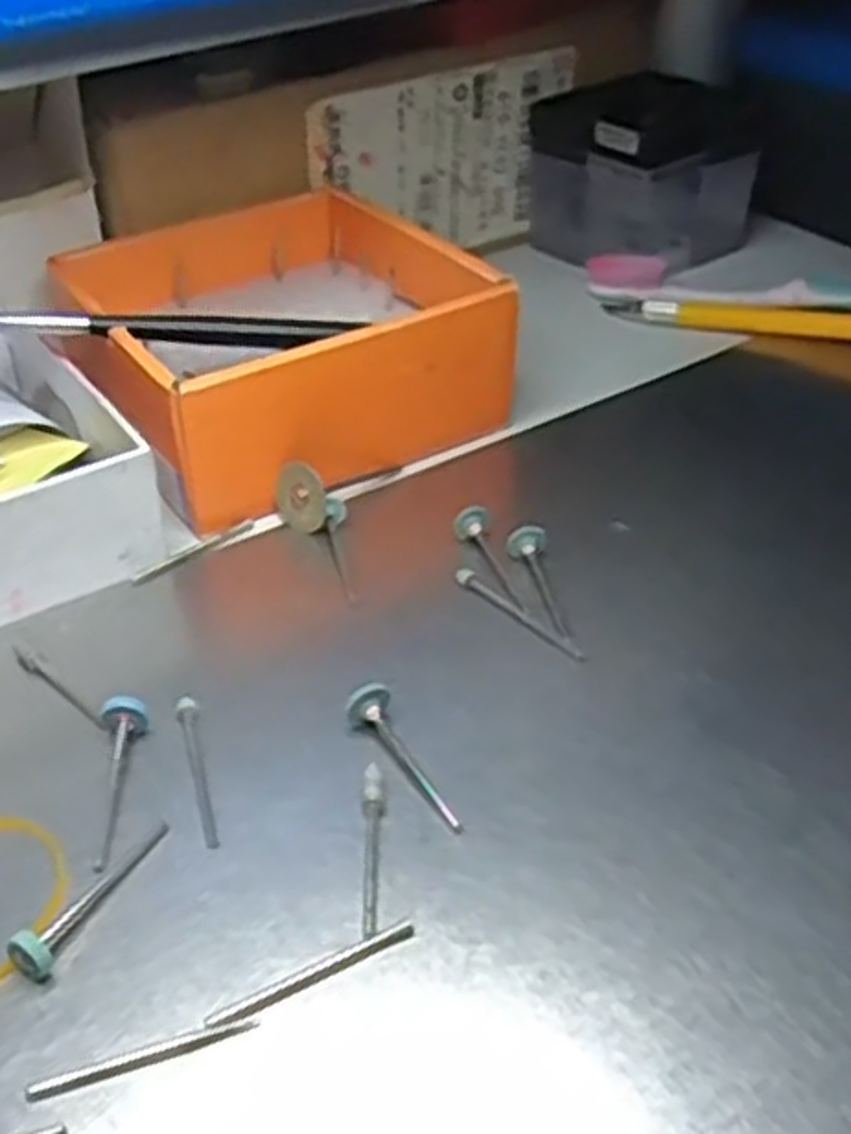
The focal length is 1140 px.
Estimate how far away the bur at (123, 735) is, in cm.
25.8
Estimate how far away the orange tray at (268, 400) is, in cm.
38.7
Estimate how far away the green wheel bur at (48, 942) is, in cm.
23.5
